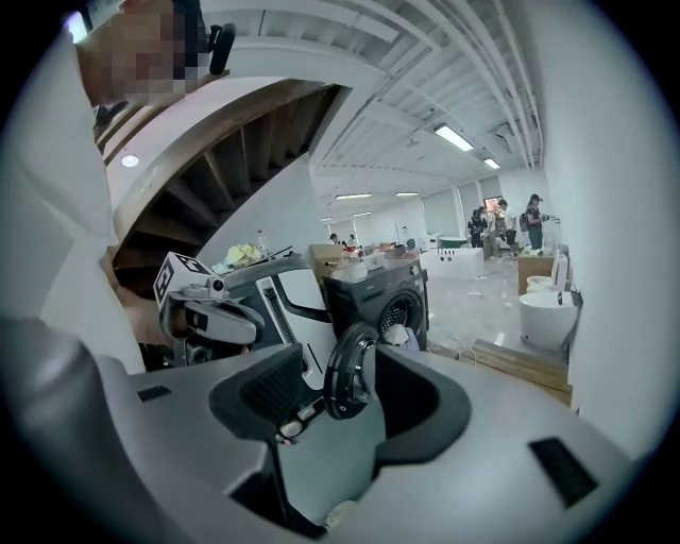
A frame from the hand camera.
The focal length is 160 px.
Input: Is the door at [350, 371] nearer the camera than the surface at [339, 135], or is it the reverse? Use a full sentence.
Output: From the camera's viewpoint, the closer of the door at [350, 371] and the surface at [339, 135] is the door at [350, 371].
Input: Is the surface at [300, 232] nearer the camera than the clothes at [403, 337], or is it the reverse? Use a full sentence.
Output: From the camera's viewpoint, the closer of the surface at [300, 232] and the clothes at [403, 337] is the clothes at [403, 337].
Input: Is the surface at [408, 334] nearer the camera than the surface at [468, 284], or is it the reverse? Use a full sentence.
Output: From the camera's viewpoint, the closer of the surface at [408, 334] and the surface at [468, 284] is the surface at [408, 334].
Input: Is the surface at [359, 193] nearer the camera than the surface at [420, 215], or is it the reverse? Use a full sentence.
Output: From the camera's viewpoint, the closer of the surface at [359, 193] and the surface at [420, 215] is the surface at [359, 193].
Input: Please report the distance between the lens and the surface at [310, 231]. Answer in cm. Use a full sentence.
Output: The z-distance from the camera to the surface at [310, 231] is 219 centimetres.
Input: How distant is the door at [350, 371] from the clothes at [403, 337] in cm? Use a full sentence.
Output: As the crow flies, the clothes at [403, 337] to the door at [350, 371] is 62 centimetres.
